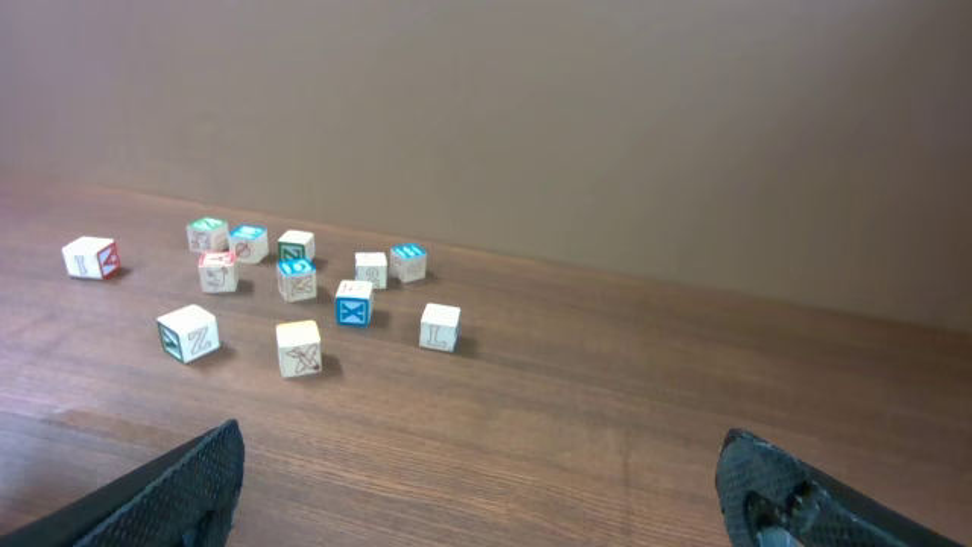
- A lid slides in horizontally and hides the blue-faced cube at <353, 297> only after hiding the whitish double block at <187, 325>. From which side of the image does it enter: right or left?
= left
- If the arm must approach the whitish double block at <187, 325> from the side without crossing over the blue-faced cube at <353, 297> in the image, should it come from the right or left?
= left
